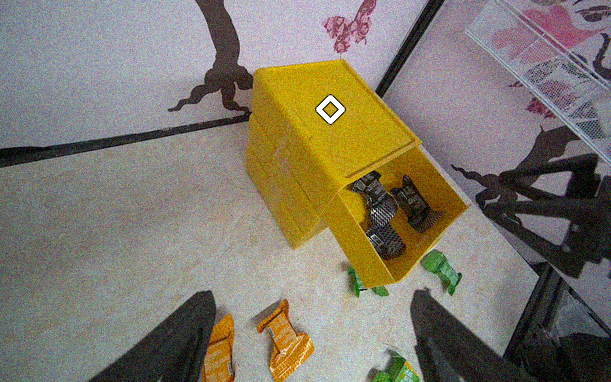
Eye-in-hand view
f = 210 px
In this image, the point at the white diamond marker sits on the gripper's right.
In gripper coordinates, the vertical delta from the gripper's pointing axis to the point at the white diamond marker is 38 millimeters up.
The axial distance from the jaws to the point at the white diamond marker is 256 millimeters.
